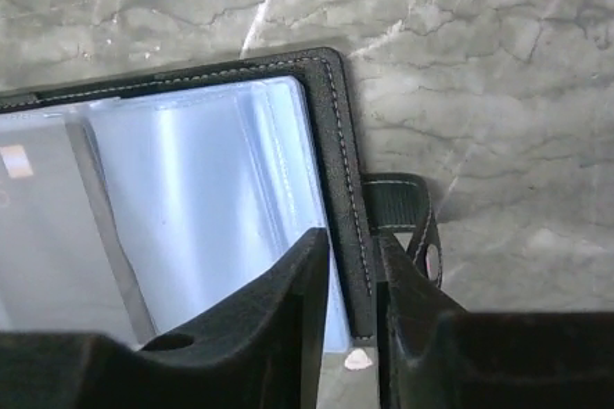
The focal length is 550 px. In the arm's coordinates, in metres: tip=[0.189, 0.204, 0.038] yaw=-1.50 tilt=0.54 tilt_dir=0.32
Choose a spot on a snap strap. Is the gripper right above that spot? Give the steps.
Snap strap: at (406, 221)
Where the gripper would land: (373, 201)
Gap right in the image ~ 0.011 m
Gap up in the image ~ -0.007 m
Image right, in the arm's axes = (cos(yaw), sin(yaw)) = (cos(-1.50), sin(-1.50)) = (0.071, -0.997)
Image up, in the arm's axes = (-sin(yaw), cos(yaw)) = (0.997, 0.071)
Move = gap right * image right + gap up * image up = 0.011 * (0.071, -0.997) + (-0.007) * (0.997, 0.071) = (-0.006, -0.011) m
New position = tip + move = (0.189, 0.204) + (-0.006, -0.011) = (0.183, 0.193) m
Length of the move = sqrt((-0.006)**2 + (-0.011)**2) = 0.013 m
Lined up (within 0.02 m)? 0.013 < 0.02, so yes
